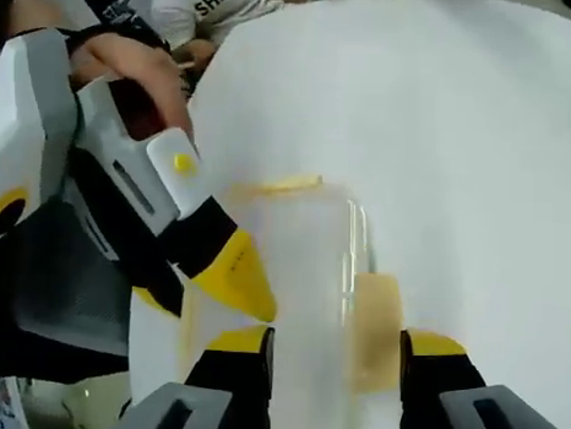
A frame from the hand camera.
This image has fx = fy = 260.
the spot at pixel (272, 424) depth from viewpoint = 0.167 metres
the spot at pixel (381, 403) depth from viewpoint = 0.146 metres
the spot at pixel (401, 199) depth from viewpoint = 0.204 metres
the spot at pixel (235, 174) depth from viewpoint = 0.285 metres
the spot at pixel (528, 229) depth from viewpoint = 0.147 metres
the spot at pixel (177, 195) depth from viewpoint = 0.089 metres
